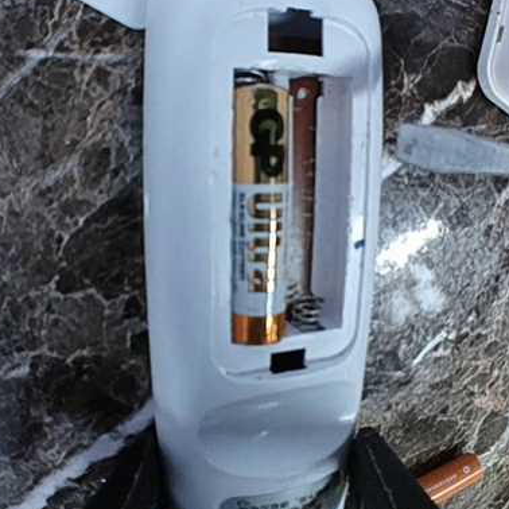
<question>wondering how long the battery @ <263, 138> is</question>
<answer>0.043 meters</answer>
<question>Camera-to-battery @ <263, 138> range?</question>
<answer>0.071 meters</answer>
